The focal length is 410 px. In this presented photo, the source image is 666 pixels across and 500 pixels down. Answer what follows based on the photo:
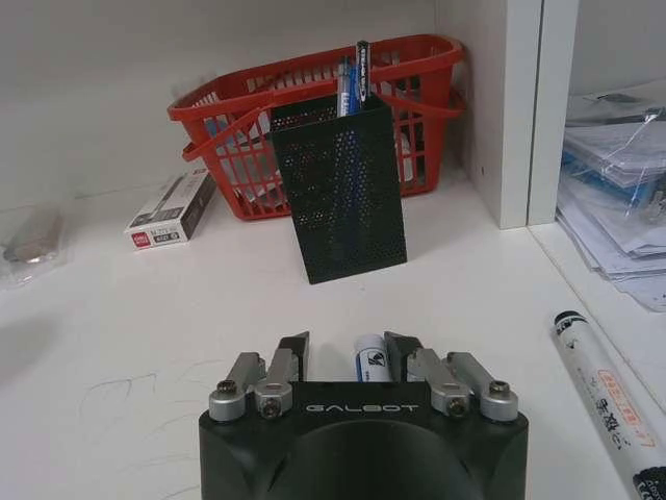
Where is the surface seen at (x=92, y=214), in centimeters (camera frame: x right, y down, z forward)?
(-29.4, -4.9, 50.5)

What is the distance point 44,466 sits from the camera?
20.4 centimetres

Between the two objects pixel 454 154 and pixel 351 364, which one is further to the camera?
pixel 454 154

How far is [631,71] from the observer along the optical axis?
17.83 inches

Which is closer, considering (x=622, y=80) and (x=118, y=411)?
(x=118, y=411)

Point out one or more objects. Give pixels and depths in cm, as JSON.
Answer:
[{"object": "black pen holder", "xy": [343, 193], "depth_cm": 25.7}, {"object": "table", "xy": [125, 333], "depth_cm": 28.4}, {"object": "blue pen", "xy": [369, 358], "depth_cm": 20.4}]

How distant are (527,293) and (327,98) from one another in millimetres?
191

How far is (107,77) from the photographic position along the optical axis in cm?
48.2

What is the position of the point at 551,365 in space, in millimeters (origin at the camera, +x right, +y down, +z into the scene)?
(108, 54, 196)

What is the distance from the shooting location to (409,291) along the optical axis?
264 mm

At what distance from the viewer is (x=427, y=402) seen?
12.7 cm

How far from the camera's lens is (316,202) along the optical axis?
0.847 ft

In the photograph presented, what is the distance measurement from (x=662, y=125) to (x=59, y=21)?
57.8 cm

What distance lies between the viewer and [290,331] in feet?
0.828

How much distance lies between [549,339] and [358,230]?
5.05 inches

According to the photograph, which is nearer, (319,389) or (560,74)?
(319,389)

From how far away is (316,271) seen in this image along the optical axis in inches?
11.18

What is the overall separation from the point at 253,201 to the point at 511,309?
243 mm
